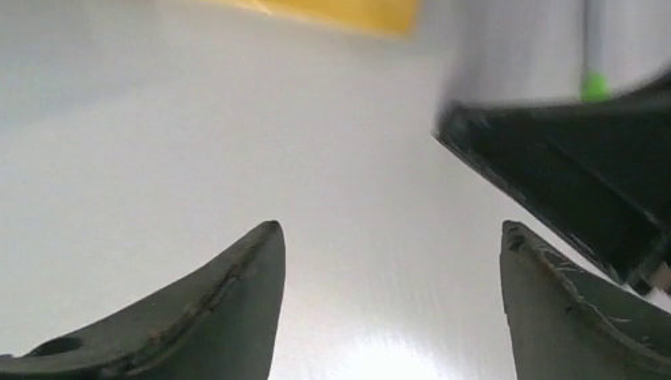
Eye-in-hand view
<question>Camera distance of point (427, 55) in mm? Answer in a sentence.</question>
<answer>Seen from the camera, point (427, 55) lies at a depth of 228 millimeters.</answer>
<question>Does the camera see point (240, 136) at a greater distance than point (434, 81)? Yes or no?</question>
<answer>no</answer>
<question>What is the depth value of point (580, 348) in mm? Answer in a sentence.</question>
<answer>The z-distance from the camera to point (580, 348) is 82 millimeters.</answer>
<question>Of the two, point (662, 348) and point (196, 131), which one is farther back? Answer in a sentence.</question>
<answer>Between point (662, 348) and point (196, 131), the greater distance from the camera belongs to point (196, 131).</answer>
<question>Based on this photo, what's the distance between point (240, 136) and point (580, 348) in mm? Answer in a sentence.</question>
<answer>Point (580, 348) lies at a distance from point (240, 136) of about 131 millimeters.</answer>
